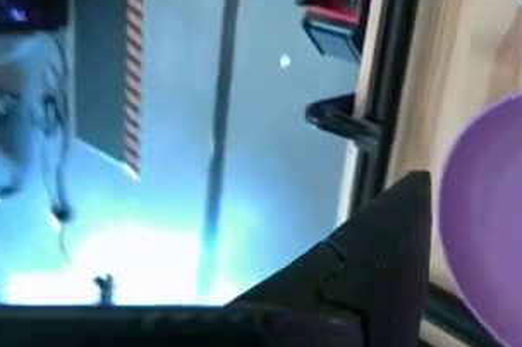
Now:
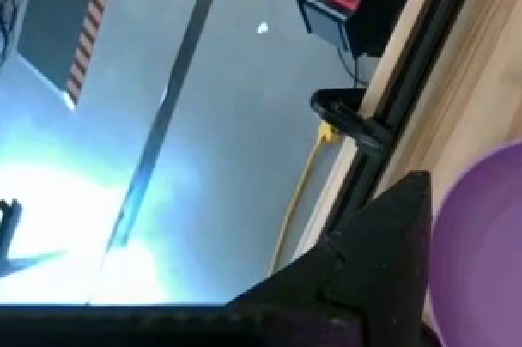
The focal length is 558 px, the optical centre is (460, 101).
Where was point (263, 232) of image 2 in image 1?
hidden
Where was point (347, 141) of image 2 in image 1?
[349, 144]
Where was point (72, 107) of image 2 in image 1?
[136, 176]
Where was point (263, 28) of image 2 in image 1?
[286, 61]
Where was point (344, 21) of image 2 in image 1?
[350, 36]
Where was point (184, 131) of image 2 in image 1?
[238, 175]
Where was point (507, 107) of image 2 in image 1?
[481, 76]
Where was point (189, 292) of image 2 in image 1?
hidden
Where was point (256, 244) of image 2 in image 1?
hidden
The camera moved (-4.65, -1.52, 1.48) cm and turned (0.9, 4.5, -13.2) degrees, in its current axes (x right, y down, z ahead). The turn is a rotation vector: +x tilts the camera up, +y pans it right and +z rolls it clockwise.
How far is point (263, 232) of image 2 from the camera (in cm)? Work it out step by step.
In image 1: hidden, so can't triangulate
Depth ≈ 170.7 cm
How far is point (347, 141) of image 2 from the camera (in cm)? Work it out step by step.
In image 1: (349, 144)
Lens distortion: small
With the camera's turn undone = (349, 144) rotated by (-0.9, -4.5, 13.2) degrees = (295, 122)
Shift in x = 295 - 347 = -52 px
Pixels from centre = 295 - 460 = -165 px
Depth = (focal length * move right - pixels from centre * move ahead) / shift = (558 * (-4.65) - (-165) * 1.48) / (-52) = (-2594.7 - (-244.2)) / (-52) = -2350.5 / (-52) = 45.2 cm
